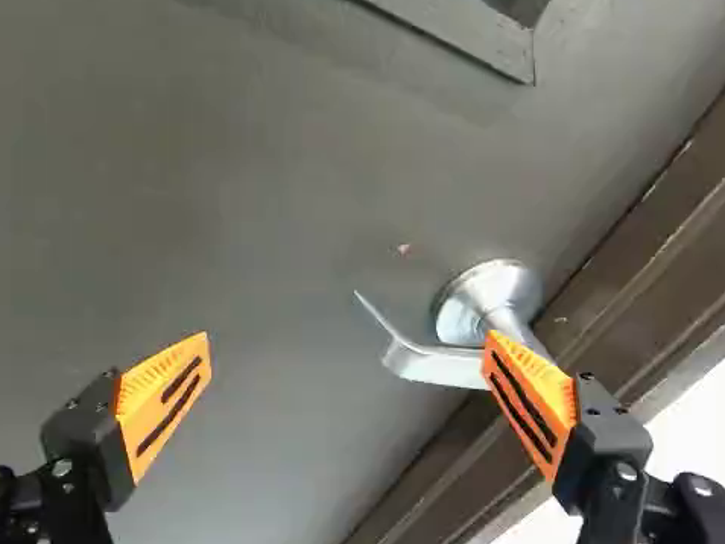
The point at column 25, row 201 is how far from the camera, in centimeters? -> 16.5 cm
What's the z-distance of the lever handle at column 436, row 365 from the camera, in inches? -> 8.3 in
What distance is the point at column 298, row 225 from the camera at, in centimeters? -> 21.3 cm
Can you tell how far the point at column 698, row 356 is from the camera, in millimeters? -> 242 mm
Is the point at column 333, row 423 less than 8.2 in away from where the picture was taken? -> no
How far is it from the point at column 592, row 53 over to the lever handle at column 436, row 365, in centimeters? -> 19.1 cm
